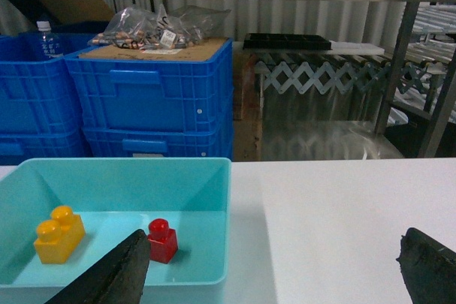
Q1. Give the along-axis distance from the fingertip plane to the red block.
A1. around 21.2 cm

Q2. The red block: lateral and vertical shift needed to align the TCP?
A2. left 11.9 cm, down 21.0 cm

